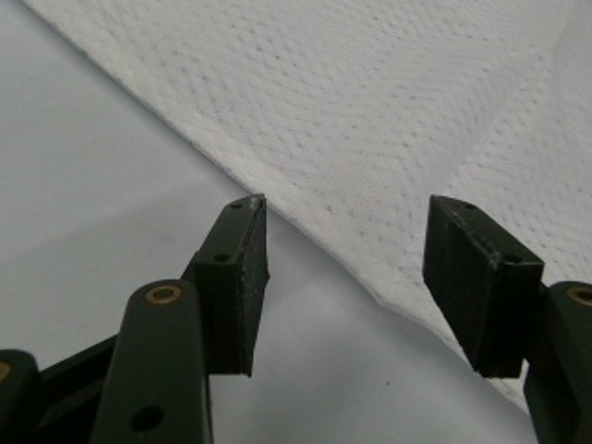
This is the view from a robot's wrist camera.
[INFO] estimated 3D distance, the surface at (x=308, y=217) to the bag seen at (x=470, y=111): 96 mm.
[INFO] estimated 3D distance, the surface at (x=152, y=23) to the surface at (x=12, y=228): 87 mm.
[INFO] estimated 3D distance, the surface at (x=404, y=419) to the surface at (x=296, y=185): 82 mm.
